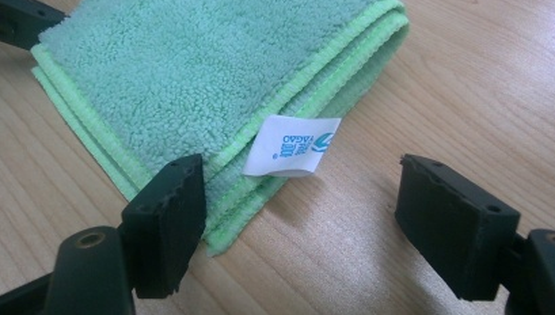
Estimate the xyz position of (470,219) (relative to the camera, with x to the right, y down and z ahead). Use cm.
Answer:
(4.2, 1.3, 6.3)

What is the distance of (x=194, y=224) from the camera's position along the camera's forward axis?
0.080 metres

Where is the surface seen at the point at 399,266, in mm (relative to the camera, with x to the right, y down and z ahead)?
(40, 36, 97)

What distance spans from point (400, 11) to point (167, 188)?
0.089m

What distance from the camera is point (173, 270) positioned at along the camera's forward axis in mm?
68

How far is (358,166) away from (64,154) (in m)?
0.120

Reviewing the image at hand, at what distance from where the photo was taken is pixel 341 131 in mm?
120

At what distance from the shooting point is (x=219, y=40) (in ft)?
0.326

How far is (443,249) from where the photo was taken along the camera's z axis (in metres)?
0.072

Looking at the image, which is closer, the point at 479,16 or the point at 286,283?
the point at 286,283

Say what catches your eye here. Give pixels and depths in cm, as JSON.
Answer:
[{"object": "white label", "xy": [292, 144], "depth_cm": 8.2}]

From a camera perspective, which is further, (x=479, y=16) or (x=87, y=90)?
(x=479, y=16)

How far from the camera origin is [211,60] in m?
0.098

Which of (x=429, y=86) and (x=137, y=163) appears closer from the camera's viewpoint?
(x=137, y=163)

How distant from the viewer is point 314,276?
0.319 ft

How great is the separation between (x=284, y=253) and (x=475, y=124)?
0.303 ft

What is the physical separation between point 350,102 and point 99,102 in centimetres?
9.4

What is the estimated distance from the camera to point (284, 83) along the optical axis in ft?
0.295
